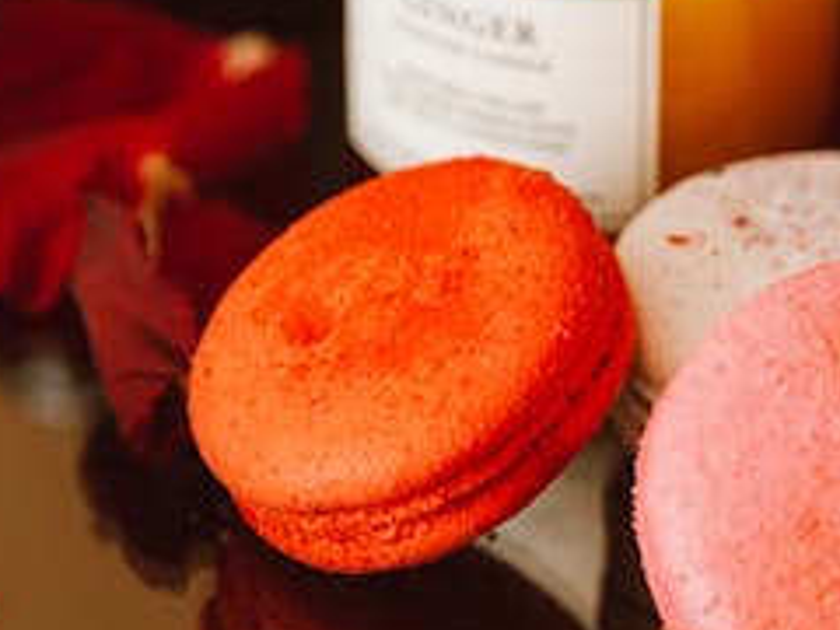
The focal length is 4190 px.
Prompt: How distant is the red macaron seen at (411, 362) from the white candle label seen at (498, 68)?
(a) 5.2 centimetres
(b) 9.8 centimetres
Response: (a)

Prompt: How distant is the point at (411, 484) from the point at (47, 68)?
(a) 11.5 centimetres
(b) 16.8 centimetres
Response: (a)

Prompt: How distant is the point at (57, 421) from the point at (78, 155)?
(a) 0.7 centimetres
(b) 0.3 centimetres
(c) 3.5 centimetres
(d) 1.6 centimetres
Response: (c)

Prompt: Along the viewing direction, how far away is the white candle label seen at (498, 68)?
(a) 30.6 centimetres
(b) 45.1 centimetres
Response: (b)

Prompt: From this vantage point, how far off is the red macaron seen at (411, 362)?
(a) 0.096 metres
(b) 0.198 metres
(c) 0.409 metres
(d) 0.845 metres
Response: (c)

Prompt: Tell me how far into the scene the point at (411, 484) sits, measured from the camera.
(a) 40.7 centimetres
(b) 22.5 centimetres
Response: (a)

